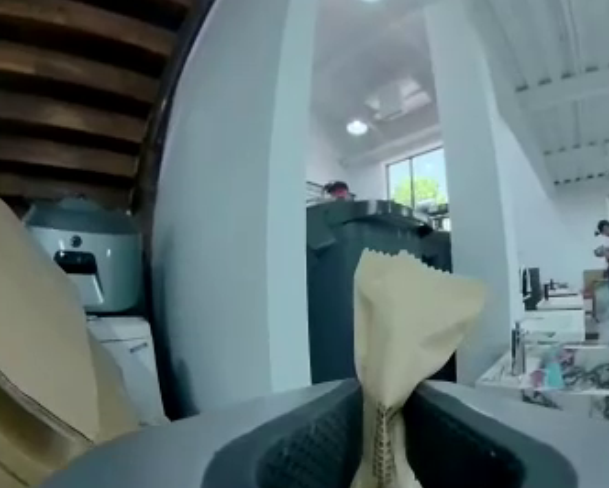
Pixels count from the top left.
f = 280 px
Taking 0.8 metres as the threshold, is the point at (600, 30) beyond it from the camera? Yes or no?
Yes.
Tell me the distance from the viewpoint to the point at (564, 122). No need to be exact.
2.3 metres.
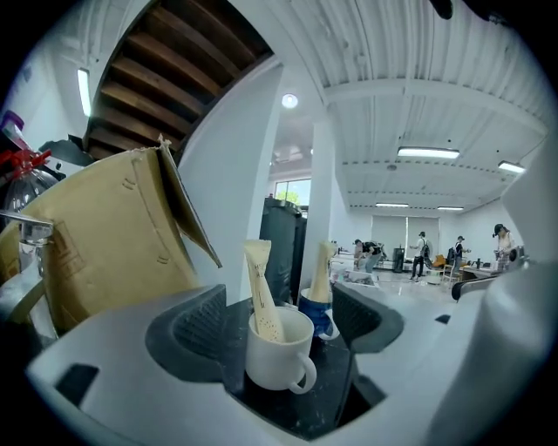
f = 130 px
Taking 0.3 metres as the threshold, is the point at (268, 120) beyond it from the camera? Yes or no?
Yes.
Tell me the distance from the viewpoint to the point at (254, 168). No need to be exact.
0.7 metres.
